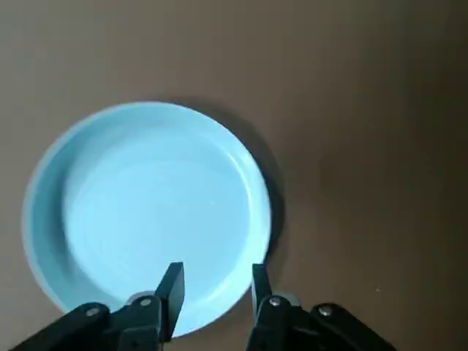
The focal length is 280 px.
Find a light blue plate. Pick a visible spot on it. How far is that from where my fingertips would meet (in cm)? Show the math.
Where the fingertips would meet: at (219, 275), depth ≈ 15.6 cm
Light blue plate: at (148, 186), depth ≈ 23.2 cm
Forward = object depth - fingertip depth = 23.2 - 15.6 = 7.6 cm
Right of the fingertips ≈ -6.2 cm
Down from the fingertips ≈ -4.7 cm
Total distance = sqrt(forward^2 + right^2 + down^2) = sqrt(7.6^2 + (-6.2)^2 + (-4.7)^2) = 10.9 cm
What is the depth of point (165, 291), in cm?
11.7
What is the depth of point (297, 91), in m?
0.25
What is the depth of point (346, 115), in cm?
25.6
